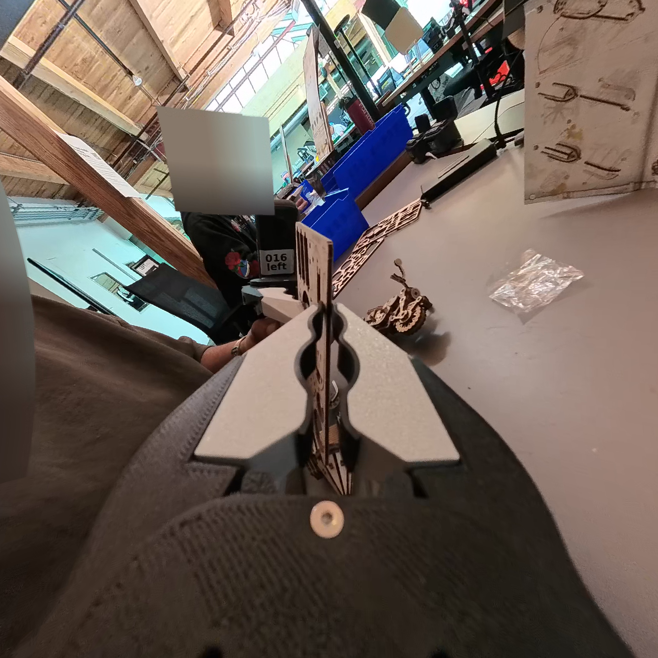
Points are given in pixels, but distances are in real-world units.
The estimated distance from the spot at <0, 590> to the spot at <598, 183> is 52 cm.
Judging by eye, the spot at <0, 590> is 15 cm from the camera.
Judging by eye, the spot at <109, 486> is 21 cm from the camera.
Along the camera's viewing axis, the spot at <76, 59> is 320 cm out.
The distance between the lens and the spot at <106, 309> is 88 cm.
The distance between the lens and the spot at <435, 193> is 52 cm.
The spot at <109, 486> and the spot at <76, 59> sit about 521 cm from each other.
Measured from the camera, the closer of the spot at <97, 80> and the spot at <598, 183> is the spot at <598, 183>.
